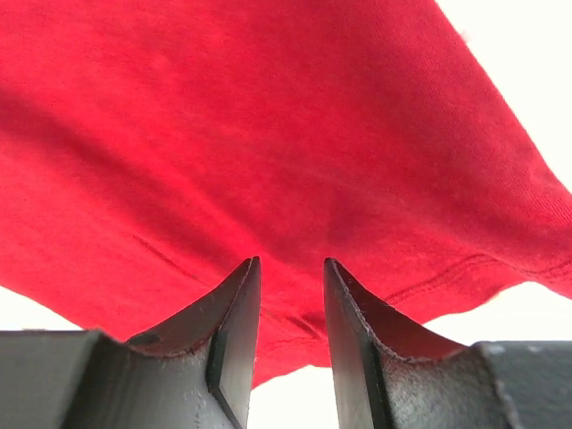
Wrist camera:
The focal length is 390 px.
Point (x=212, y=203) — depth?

That's 5.9 inches.

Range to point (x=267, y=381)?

About 10.1 inches from the camera.

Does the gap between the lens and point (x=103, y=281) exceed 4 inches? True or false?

true

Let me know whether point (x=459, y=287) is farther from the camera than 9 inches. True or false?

false

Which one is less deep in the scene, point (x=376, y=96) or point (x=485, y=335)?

Point (x=376, y=96) is closer to the camera.

